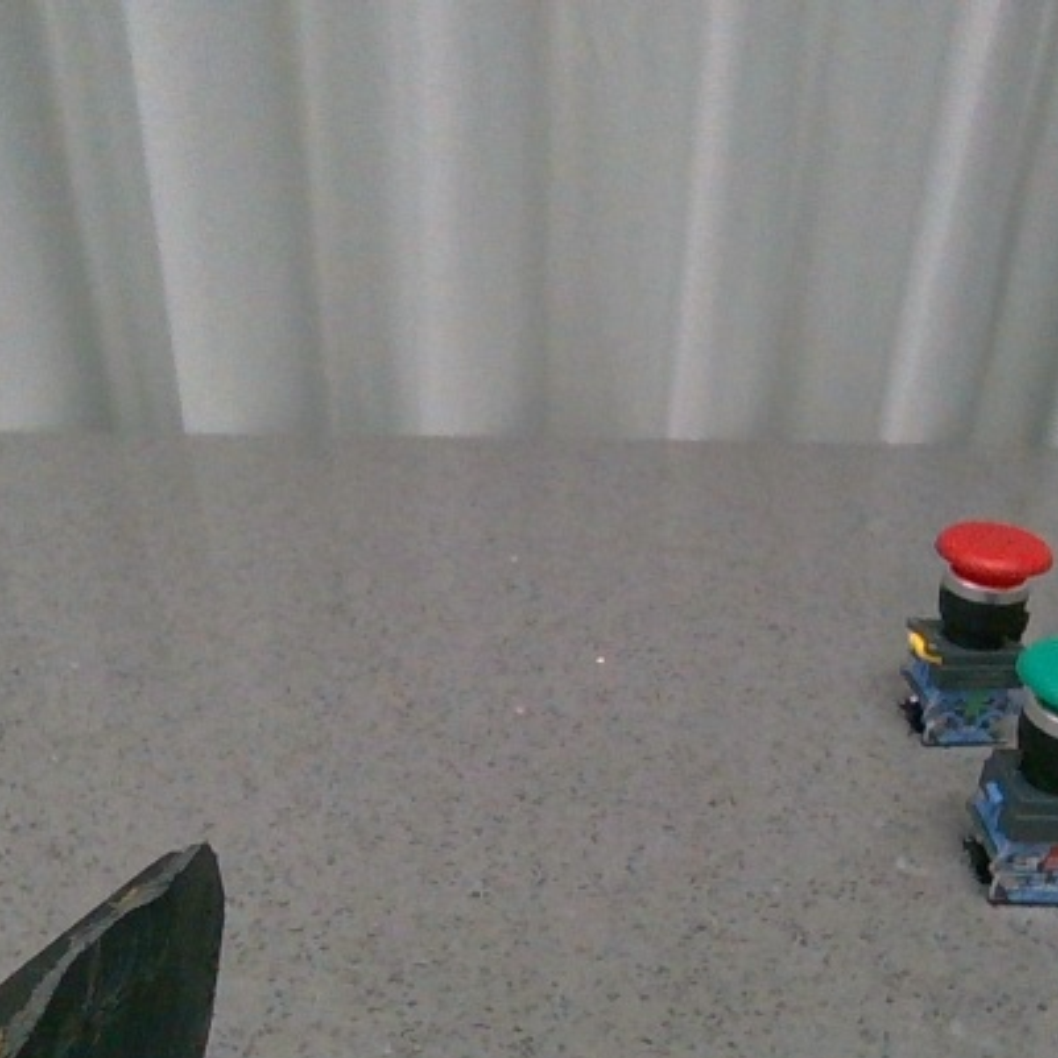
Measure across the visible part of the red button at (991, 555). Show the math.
True size ≈ 3.6 cm
Endpoints: (943, 555), (1051, 555)
Apparent size = 1051 − 943 = 108 px
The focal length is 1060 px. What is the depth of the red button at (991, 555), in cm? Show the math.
Depth = focal length × true size / apparent size = 1060 × 3.6 / 108 = 35.3 cm
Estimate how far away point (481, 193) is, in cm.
61.5
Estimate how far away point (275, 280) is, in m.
0.65
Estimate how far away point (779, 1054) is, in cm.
26.3
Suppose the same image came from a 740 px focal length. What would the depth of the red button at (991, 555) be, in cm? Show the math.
Depth = focal length × true size / apparent size = 740 × 3.6 / 108 = 24.7 cm
